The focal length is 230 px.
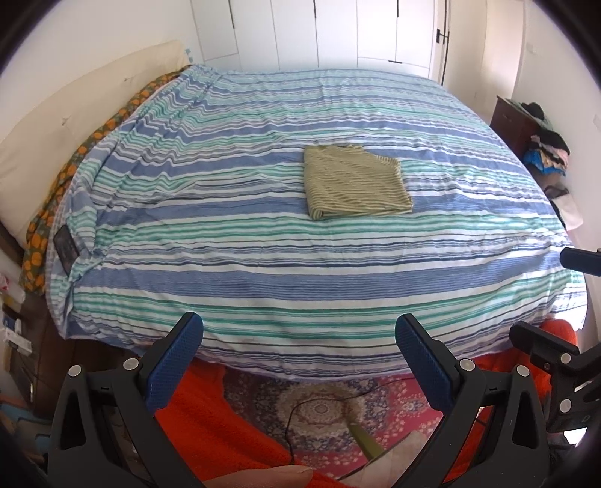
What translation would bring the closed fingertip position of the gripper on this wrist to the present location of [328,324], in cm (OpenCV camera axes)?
(4.6, 8.1, 20.5)

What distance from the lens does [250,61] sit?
5.752ft

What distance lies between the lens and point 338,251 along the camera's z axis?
16.33 inches

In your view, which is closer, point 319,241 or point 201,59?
point 319,241

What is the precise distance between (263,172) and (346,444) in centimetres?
87.6

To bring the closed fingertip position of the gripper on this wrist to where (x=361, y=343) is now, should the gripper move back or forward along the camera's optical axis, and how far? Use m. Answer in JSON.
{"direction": "forward", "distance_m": 0.184}

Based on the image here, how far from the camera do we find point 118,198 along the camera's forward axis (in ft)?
1.756

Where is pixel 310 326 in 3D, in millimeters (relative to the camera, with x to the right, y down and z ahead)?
(19, 119, 337)

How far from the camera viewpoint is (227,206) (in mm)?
523

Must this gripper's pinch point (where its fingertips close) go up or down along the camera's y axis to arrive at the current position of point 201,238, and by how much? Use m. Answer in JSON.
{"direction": "up", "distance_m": 0.055}

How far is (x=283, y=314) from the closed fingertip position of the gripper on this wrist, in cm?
23.0

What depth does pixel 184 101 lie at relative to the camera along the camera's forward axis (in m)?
0.842

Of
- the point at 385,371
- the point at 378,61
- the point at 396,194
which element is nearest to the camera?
the point at 385,371

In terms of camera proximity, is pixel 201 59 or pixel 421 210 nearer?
pixel 421 210

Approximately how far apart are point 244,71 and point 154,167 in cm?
199.9

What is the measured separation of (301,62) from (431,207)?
2.213 m

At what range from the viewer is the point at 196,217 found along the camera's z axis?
0.506m

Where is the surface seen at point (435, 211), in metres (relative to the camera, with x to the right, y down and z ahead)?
(0.312, -0.082, 0.453)

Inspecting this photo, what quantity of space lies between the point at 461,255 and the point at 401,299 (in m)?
0.179

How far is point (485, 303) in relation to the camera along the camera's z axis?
30.4cm

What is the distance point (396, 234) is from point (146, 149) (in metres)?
0.819

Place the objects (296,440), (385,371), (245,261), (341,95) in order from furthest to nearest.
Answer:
1. (341,95)
2. (296,440)
3. (245,261)
4. (385,371)

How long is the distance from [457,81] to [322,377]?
3.366 meters

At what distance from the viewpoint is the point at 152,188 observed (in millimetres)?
571

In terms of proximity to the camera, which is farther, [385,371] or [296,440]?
[296,440]

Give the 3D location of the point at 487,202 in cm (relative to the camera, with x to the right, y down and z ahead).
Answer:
(51.0, -12.3, 46.0)

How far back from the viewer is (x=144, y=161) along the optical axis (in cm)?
62.5
